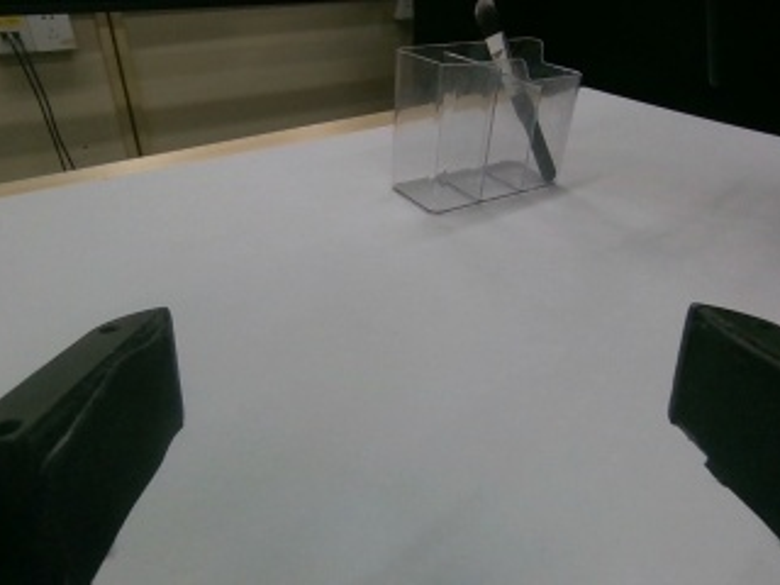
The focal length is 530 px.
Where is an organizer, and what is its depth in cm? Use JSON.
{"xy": [481, 110], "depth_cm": 34.6}
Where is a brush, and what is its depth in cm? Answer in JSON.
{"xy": [486, 23], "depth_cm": 37.5}
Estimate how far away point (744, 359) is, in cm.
7.5
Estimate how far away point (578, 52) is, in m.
1.085
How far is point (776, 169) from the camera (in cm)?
46.5
